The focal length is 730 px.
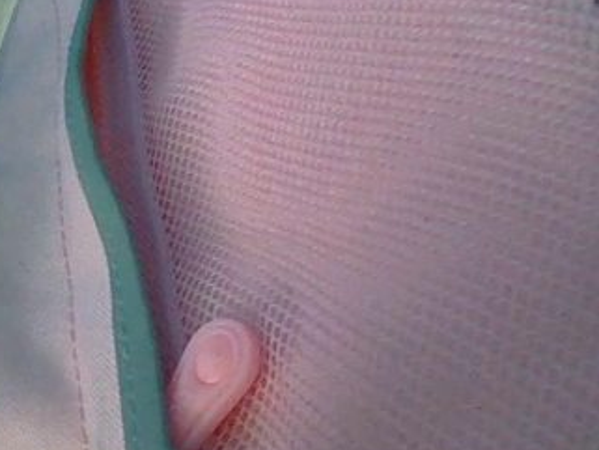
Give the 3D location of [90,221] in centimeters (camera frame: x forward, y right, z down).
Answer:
(14.5, -3.9, -0.1)

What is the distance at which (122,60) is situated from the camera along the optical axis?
164 millimetres

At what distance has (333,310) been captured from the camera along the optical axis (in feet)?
0.348

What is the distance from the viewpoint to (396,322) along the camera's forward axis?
9.9 centimetres

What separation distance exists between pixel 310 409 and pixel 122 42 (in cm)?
10.0

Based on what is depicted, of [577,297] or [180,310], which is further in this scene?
[180,310]

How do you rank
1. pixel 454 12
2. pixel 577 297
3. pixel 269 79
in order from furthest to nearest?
pixel 269 79 → pixel 454 12 → pixel 577 297

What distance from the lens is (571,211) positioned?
0.284 feet

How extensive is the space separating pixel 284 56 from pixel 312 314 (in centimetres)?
4.7

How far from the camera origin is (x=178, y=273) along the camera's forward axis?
0.130m

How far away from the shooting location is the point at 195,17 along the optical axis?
0.496ft

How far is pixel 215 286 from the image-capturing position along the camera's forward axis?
123 millimetres

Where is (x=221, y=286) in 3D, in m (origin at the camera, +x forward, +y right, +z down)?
(0.123, -0.013, 0.010)

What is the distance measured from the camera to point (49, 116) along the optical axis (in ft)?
0.555

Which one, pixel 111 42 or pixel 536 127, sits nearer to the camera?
pixel 536 127

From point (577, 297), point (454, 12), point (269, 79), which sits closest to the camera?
point (577, 297)

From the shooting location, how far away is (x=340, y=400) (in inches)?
3.95

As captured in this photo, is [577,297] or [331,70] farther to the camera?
[331,70]

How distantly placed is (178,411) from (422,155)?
54mm

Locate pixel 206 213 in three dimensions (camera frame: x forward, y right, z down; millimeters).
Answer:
(131, -16, -2)

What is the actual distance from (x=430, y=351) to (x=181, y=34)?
0.090m

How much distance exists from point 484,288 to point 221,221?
0.172 ft

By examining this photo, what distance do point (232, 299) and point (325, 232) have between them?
2.0 centimetres
